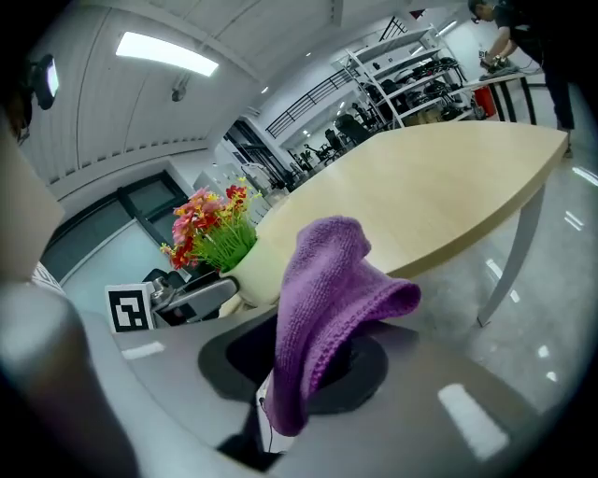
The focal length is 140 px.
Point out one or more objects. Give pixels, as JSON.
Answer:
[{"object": "purple knitted cloth", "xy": [327, 290]}]

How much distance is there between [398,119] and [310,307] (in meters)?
2.778

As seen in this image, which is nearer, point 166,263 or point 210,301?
point 210,301

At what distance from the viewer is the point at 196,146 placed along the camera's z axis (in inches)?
92.72

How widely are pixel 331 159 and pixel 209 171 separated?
4.183m

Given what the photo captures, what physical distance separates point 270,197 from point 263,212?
5.774 ft

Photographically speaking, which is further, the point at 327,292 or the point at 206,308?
the point at 206,308

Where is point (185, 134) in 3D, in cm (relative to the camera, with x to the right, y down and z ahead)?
(-213.6, -193.6, 193.4)

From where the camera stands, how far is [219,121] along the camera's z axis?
91.47 inches

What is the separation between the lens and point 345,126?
166.2 cm

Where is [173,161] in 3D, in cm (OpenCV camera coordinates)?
(-218.2, -130.5, 184.7)

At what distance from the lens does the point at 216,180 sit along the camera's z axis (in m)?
1.945

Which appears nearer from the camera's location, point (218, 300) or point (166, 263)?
point (218, 300)

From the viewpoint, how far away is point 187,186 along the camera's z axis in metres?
1.994

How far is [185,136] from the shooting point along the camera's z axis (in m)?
1.979

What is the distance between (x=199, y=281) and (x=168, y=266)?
2182 millimetres

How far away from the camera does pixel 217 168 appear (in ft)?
6.868

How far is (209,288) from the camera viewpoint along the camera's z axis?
0.144m
